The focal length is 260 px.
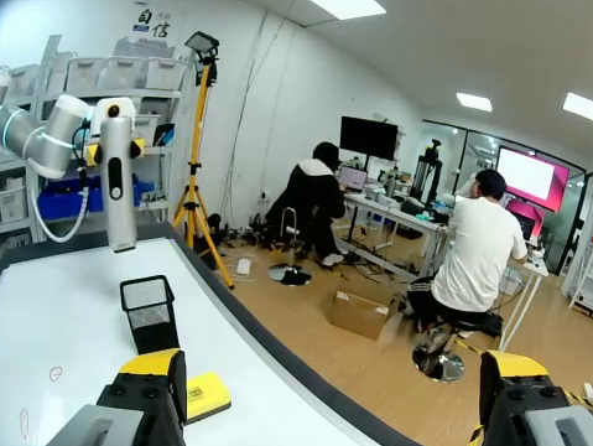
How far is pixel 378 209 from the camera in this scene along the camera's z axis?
1.89 meters

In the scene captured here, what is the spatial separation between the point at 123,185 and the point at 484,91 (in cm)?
456.0

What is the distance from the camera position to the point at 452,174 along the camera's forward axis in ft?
15.88

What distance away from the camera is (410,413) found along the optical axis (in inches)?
38.21

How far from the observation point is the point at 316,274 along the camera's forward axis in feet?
7.62

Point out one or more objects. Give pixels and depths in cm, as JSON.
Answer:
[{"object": "probe", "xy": [118, 181], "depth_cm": 29.2}]

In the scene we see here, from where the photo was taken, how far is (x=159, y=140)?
5.825 feet

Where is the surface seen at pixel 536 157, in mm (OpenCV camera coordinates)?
(1713, -532, 1257)

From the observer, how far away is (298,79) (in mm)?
2939

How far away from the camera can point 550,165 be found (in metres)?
1.16

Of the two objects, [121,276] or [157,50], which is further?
[157,50]

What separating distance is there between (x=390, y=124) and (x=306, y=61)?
1550 millimetres

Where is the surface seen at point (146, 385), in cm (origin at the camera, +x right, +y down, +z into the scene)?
(-5.1, 5.0, 6.2)

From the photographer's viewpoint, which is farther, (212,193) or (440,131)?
(440,131)

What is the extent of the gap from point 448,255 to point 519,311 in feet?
5.47

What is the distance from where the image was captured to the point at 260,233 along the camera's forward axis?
2.86 m

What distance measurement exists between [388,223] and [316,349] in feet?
8.79

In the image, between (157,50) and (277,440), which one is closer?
(277,440)
